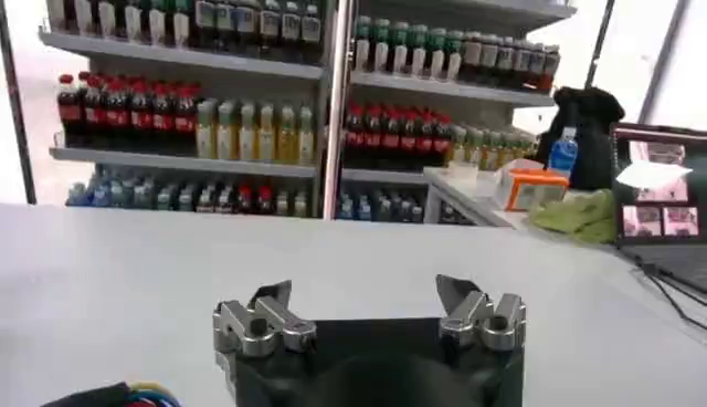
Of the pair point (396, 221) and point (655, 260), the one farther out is point (396, 221).
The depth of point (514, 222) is 81 centimetres.
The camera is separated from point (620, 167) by 71 centimetres.
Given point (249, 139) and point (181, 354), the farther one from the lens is point (249, 139).
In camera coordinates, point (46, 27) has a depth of 118 centimetres.
